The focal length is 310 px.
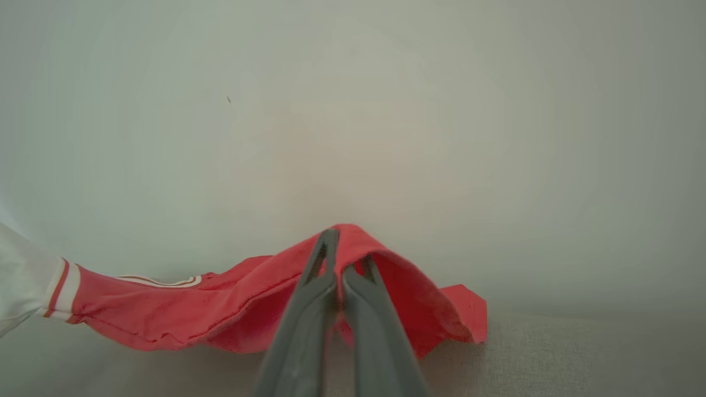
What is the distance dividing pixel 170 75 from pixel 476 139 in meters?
0.424

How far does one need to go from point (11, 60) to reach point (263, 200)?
1.754ft

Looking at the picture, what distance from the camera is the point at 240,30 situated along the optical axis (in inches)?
14.98

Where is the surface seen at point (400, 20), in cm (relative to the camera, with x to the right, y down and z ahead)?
(5.1, -18.9, 32.9)

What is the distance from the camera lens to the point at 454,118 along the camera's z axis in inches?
13.92

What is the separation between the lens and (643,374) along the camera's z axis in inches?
10.33

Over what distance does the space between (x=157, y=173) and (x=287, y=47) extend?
0.326 meters

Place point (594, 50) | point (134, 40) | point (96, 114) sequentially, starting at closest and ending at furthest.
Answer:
point (594, 50) → point (134, 40) → point (96, 114)

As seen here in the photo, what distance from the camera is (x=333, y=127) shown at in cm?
39.8

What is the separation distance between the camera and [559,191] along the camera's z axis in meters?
0.353

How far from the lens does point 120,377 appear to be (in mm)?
328

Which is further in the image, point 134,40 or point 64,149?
point 64,149

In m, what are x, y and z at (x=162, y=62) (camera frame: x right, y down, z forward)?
(-0.267, -0.191, 0.429)

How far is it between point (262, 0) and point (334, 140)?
182mm

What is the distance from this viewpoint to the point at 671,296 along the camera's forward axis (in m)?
0.359

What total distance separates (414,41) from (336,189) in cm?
20.6

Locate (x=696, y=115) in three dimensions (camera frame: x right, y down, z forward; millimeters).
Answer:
(337, -81, 287)

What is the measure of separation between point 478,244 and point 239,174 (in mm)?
359

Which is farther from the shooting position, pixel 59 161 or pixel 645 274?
pixel 59 161

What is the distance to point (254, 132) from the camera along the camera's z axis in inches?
17.09

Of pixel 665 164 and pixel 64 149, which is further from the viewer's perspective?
pixel 64 149

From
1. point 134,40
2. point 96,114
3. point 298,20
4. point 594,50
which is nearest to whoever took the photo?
point 594,50

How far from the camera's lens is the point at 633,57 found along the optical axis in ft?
0.937
